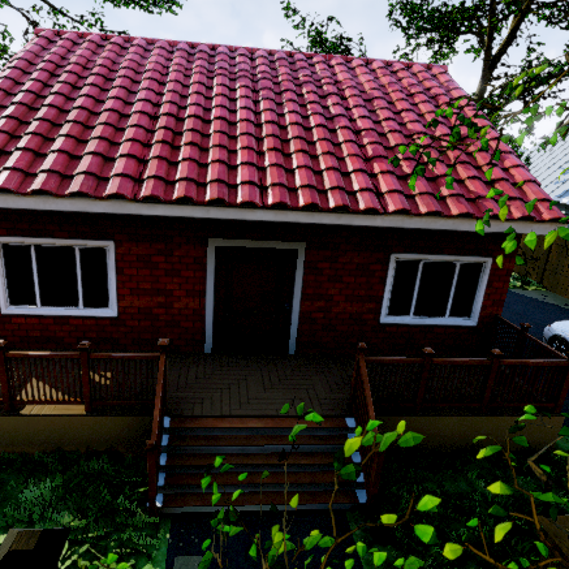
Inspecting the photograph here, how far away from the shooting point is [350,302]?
26.6 ft

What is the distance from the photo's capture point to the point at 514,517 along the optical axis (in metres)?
5.81

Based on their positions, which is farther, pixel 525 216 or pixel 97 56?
pixel 97 56

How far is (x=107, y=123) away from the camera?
737 centimetres

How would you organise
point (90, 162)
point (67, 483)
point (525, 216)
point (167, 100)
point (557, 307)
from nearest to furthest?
point (67, 483) → point (90, 162) → point (525, 216) → point (167, 100) → point (557, 307)

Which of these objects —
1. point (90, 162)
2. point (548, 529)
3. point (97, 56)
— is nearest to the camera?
point (548, 529)

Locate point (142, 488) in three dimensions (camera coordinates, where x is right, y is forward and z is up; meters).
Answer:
(-1.94, 5.57, -2.78)

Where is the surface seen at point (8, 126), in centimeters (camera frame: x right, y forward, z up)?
(-478, 690, 273)

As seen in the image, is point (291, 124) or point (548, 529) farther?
point (291, 124)

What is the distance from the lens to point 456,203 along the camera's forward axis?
23.8 feet

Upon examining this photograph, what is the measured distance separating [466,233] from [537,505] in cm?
448

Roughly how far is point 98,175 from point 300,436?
5.12 m

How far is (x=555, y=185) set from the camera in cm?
1902

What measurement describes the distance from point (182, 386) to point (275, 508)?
229 inches

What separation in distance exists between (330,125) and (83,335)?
20.8 ft

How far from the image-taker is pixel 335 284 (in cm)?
793

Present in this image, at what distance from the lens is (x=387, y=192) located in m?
7.23

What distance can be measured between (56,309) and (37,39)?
670 cm

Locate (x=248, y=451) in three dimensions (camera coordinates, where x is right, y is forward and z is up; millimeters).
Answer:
(-534, 5955, -2384)

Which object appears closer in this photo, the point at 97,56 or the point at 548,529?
the point at 548,529

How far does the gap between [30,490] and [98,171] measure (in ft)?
15.5

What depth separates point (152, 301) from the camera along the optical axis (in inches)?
296

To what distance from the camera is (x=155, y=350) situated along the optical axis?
7816mm
